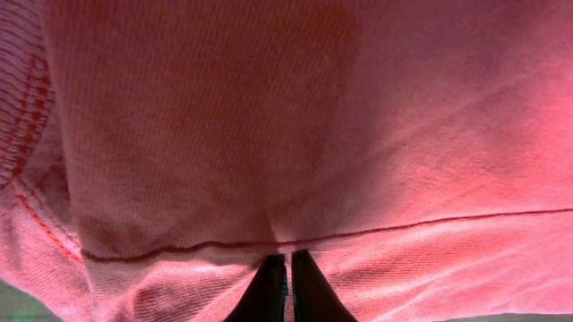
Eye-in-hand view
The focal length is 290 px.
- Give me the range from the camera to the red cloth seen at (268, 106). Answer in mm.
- 69mm, roughly.
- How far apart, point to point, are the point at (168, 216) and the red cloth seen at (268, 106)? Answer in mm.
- roughly 42mm
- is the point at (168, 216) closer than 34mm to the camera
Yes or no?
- no
